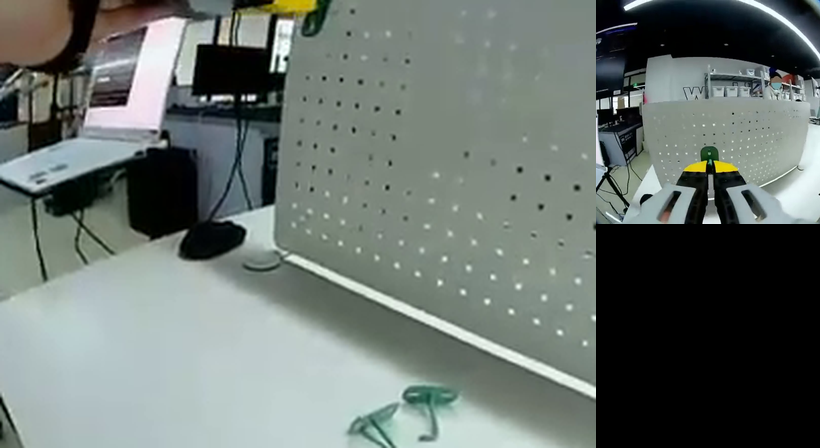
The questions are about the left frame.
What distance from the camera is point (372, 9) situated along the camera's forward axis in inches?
15.77

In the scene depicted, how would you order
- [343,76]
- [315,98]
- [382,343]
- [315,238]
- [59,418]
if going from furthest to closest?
[315,238], [315,98], [343,76], [382,343], [59,418]

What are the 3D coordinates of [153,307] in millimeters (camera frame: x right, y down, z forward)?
(-161, 82, 444)

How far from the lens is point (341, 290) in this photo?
1.579 ft

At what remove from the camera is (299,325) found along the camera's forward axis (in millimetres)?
415

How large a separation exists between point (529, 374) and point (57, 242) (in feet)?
9.871

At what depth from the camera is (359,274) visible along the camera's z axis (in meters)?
0.474

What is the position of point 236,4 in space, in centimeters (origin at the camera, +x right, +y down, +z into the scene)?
(-4.6, -13.5, 24.0)

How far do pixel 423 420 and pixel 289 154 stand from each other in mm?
346

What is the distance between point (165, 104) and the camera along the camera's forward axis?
0.706m

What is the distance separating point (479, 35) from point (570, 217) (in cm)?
17.8

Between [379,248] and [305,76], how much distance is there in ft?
0.715

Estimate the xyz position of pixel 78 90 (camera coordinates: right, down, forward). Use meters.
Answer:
(-2.490, -1.536, 4.140)

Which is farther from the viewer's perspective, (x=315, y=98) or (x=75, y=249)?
(x=75, y=249)

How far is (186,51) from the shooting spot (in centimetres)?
492.7

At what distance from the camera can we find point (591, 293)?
29.1 centimetres

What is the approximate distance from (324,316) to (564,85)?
313 mm

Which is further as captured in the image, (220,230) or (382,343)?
(220,230)

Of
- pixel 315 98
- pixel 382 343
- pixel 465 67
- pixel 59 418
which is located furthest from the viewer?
pixel 315 98

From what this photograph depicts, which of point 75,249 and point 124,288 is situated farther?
point 75,249

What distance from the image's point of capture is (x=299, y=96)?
1.619 ft

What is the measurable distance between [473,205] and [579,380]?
191 mm

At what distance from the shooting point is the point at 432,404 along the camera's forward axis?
296 millimetres
